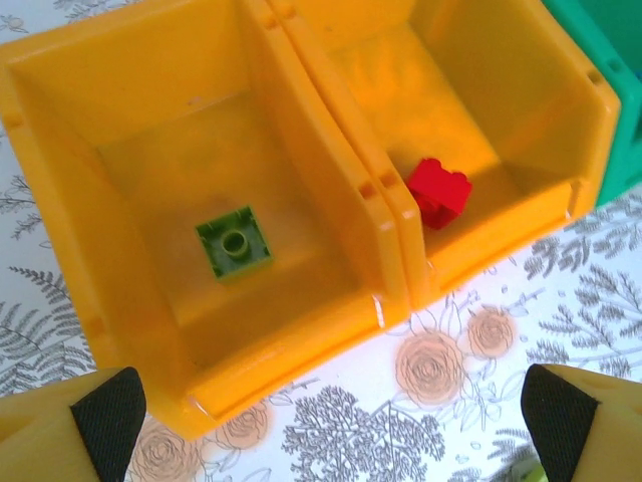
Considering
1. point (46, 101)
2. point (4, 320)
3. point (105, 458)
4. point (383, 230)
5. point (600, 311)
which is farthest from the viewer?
point (600, 311)

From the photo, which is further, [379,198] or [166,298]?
[166,298]

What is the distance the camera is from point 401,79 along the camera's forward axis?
0.257 meters

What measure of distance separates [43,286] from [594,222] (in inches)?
13.05

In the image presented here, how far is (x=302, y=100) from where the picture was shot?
0.537 feet

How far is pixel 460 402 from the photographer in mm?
216

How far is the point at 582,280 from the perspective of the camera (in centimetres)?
23.8

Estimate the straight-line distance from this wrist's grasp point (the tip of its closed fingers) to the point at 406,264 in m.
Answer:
0.089

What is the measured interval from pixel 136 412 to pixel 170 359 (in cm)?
9.0

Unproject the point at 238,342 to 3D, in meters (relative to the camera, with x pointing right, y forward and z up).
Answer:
(-0.047, 0.212, -0.055)

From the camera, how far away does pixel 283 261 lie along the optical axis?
0.224 m

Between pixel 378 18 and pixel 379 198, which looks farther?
pixel 378 18

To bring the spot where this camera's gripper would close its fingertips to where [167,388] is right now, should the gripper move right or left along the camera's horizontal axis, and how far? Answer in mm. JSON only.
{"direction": "left", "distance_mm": 65}

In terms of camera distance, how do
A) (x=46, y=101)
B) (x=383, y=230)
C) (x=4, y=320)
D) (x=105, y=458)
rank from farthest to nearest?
1. (x=4, y=320)
2. (x=46, y=101)
3. (x=383, y=230)
4. (x=105, y=458)

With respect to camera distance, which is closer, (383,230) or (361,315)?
(383,230)

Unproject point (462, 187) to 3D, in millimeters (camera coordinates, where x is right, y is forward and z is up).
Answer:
(74, 209, 29)

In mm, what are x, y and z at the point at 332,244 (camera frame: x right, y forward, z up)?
(5, 226, -2)

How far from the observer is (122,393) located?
0.283 ft

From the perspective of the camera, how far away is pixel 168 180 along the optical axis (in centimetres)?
22.9

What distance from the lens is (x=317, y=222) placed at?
0.229m

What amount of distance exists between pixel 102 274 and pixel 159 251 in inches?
2.68

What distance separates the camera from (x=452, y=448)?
21.0cm

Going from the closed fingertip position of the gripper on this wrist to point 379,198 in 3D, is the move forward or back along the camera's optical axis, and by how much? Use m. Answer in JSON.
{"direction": "forward", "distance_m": 0.062}

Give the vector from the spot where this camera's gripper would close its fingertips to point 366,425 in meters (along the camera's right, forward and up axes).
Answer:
(0.021, 0.116, -0.065)

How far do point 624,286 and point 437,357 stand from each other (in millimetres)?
129

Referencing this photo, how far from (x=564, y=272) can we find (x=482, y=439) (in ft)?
0.365

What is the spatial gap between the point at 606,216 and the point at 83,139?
1.040 feet
